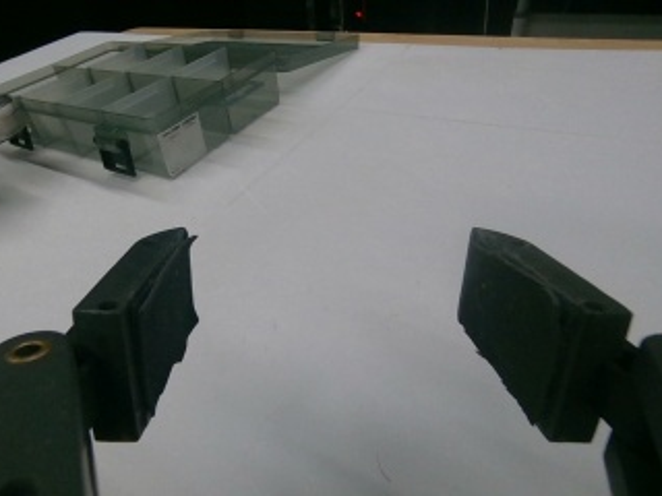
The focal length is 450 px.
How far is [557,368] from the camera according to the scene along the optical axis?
0.252 ft

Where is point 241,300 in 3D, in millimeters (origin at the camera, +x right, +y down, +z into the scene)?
(-39, 23, 190)

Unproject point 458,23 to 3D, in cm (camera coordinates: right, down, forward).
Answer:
(42.5, -75.7, 155.2)

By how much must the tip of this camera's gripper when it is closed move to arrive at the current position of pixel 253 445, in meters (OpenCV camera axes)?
(-0.023, 0.056, 0.028)

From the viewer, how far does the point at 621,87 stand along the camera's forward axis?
0.322 meters

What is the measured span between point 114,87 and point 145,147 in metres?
0.096

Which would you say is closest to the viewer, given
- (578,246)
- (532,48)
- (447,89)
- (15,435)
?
(15,435)

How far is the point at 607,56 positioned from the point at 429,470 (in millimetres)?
368

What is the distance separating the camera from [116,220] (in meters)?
0.245

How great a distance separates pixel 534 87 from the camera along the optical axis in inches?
13.14

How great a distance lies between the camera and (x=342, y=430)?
0.144 m

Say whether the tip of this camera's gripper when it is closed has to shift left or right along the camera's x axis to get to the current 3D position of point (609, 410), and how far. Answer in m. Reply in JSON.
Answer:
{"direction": "right", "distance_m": 0.044}

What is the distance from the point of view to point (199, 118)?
0.277 m

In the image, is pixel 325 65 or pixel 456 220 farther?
pixel 325 65

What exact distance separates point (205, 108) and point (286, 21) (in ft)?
4.738

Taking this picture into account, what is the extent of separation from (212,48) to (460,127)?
0.205 metres

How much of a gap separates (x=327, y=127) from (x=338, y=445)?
0.741 ft

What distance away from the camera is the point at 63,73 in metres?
0.370

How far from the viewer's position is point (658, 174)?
0.785ft

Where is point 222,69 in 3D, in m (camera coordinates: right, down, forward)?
(-0.086, -0.141, 0.348)

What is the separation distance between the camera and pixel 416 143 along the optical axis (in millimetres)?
285

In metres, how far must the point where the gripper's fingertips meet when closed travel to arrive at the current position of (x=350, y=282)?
0.083

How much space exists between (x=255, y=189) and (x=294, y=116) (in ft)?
0.321

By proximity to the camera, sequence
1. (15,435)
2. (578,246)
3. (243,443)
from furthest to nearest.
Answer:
(578,246) > (243,443) > (15,435)

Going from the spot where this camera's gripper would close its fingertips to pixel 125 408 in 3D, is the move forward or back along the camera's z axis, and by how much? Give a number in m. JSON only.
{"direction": "back", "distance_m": 0.046}

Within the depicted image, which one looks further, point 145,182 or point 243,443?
point 145,182

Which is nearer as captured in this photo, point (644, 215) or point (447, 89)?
point (644, 215)
